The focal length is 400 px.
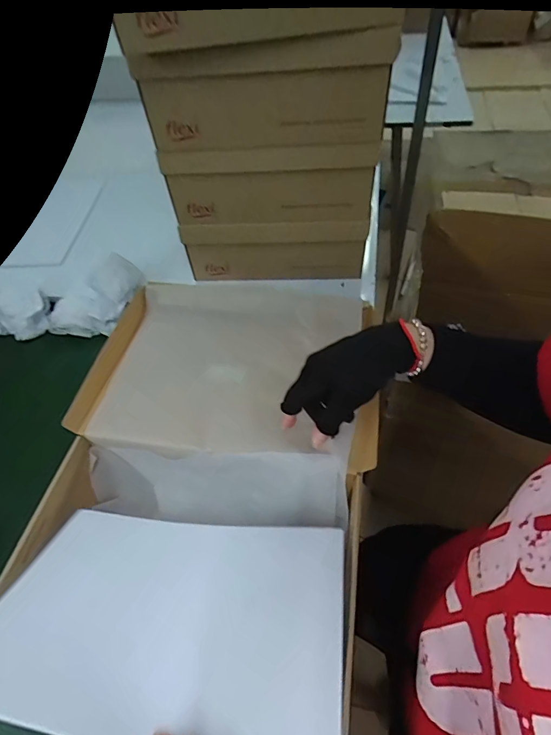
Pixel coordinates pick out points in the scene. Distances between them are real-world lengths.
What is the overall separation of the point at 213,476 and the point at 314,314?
0.26 metres

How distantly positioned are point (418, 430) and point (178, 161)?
0.61 meters

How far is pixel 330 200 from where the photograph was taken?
666 millimetres

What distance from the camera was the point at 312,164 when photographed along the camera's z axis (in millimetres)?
619

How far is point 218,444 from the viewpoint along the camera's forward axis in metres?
0.47

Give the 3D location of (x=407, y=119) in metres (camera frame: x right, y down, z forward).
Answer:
(0.456, -0.855, 1.391)

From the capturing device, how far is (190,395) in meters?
0.51

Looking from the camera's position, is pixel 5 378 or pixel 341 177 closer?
pixel 341 177

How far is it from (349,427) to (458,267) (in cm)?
56.9

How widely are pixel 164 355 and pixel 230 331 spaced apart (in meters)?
0.10

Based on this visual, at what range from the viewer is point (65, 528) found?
445 mm

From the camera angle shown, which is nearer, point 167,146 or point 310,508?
point 310,508

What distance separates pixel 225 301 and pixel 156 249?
36.5cm

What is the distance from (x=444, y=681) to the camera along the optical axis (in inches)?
12.30

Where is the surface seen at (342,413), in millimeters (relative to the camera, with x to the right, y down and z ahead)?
(75, 51, 447)

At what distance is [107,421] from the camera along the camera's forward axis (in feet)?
1.64

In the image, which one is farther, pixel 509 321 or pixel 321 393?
pixel 509 321

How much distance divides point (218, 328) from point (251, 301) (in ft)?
0.22

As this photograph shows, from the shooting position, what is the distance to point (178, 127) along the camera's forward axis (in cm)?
60.6

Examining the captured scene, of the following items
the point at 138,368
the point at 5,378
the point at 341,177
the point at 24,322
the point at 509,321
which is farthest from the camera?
the point at 5,378

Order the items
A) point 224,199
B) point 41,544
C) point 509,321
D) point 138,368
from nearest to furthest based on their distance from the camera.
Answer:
1. point 41,544
2. point 138,368
3. point 224,199
4. point 509,321

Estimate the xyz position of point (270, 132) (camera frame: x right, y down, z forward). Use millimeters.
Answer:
(-8, -354, 608)

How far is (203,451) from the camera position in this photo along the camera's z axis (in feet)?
1.54
